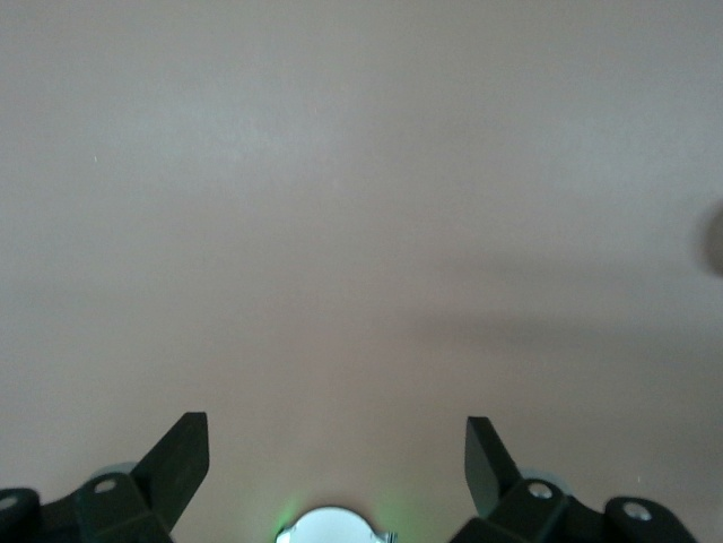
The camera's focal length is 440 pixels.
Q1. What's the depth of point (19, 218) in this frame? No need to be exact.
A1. 644 mm

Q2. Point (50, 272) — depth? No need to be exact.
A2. 658 mm

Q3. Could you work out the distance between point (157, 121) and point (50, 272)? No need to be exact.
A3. 285 mm

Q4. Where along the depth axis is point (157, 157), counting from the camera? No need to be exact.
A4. 623 mm

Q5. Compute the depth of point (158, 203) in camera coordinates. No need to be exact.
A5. 634 mm

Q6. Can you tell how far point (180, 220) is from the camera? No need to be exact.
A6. 638 mm

